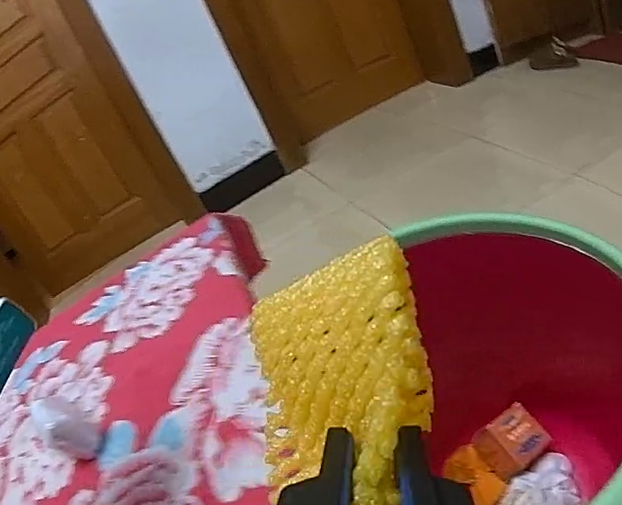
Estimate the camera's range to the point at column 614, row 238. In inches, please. 37.8 inches
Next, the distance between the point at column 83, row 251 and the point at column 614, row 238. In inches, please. 80.4 inches
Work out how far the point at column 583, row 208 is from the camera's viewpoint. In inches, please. 42.8 inches
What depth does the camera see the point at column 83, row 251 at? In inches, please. 81.1 inches
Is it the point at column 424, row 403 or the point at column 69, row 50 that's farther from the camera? The point at column 69, row 50
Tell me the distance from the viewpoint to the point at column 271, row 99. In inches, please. 72.8 inches
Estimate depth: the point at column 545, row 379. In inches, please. 14.1 inches
